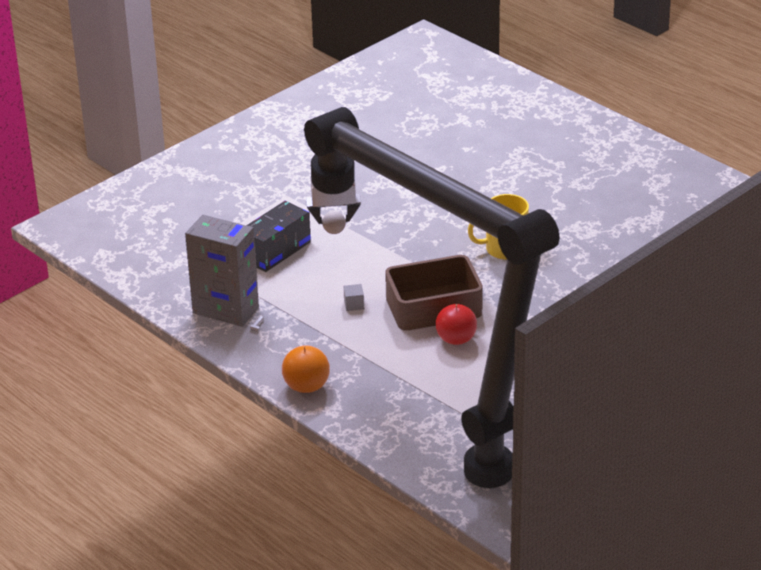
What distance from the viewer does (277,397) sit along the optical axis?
11.582 ft

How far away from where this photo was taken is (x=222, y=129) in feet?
13.827

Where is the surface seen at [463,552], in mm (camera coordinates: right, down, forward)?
(179, 579, 4523)

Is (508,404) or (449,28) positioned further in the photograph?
(449,28)

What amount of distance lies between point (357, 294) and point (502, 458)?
20.12 inches

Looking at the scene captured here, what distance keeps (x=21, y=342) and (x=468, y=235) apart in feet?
5.600

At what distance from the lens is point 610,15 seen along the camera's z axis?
6.398 metres

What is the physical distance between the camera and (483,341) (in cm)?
363.7

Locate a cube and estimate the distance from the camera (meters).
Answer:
(353, 297), 3.700 meters

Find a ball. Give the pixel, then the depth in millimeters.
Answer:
(334, 222), 3464 millimeters

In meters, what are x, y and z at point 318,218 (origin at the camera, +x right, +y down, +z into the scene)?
(-0.103, -0.110, 3.462)

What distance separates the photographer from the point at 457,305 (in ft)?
11.868

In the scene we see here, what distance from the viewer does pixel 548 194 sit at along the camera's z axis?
400.2cm

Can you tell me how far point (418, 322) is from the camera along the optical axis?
3.663 metres

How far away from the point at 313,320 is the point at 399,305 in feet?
0.534

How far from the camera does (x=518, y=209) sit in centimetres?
384.7

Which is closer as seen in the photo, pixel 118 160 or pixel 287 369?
pixel 287 369

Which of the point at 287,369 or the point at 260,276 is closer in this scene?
the point at 287,369

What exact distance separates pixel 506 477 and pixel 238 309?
622 mm
